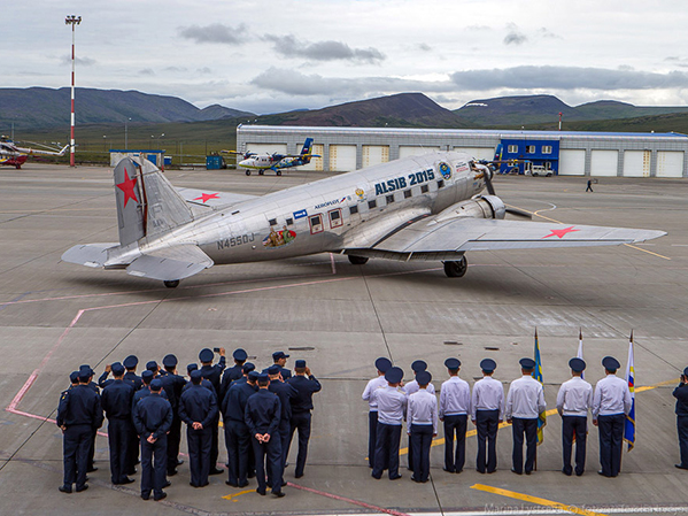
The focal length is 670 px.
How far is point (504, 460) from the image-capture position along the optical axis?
11269mm

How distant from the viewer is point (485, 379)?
10995 mm

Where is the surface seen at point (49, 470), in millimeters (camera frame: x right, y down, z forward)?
(-4565, 3300, 10467)

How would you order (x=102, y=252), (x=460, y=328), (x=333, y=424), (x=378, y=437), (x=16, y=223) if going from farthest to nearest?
(x=16, y=223)
(x=102, y=252)
(x=460, y=328)
(x=333, y=424)
(x=378, y=437)

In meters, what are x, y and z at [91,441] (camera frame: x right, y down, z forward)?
(-3.86, 2.81, 10.29)

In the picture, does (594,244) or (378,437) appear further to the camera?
(594,244)

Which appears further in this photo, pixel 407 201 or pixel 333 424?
pixel 407 201

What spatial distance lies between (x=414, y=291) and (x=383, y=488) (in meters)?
14.8

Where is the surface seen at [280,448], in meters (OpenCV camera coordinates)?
(-0.95, 2.87, 10.10)

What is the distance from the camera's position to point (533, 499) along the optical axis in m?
9.81

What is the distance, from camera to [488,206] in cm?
2910

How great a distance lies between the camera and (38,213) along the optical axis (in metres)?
44.1

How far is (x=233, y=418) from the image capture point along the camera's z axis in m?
10.4

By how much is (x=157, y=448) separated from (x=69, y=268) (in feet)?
62.2

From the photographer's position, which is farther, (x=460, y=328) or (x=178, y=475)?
(x=460, y=328)

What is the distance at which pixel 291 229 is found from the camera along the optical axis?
24613 mm

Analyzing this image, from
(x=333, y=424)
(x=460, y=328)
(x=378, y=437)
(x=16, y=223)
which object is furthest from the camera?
(x=16, y=223)

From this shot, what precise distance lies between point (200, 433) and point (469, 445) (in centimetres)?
476

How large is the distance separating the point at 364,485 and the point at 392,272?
18208 millimetres

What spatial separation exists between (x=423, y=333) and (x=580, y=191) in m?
62.7

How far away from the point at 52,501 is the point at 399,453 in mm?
5263

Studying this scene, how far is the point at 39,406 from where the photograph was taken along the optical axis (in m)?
12.9

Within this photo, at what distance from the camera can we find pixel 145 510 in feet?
30.7
